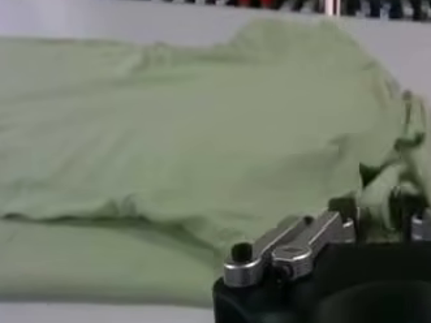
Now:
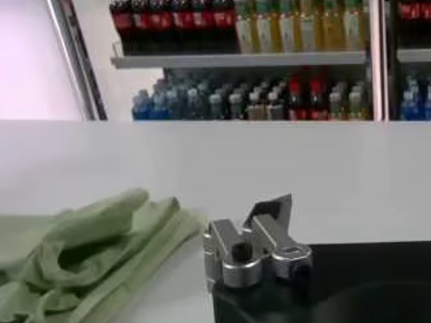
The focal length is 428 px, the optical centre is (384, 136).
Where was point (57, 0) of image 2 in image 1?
out of view
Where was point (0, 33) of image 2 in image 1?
out of view
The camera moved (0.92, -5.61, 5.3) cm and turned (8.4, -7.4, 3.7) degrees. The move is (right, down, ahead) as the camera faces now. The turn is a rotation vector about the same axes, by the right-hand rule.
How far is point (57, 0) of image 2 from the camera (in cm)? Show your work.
Match in image 1: out of view, so can't triangulate
Depth ~ 195.0 cm
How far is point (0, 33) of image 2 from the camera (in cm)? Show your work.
Match in image 1: out of view, so can't triangulate
Depth ~ 203.2 cm
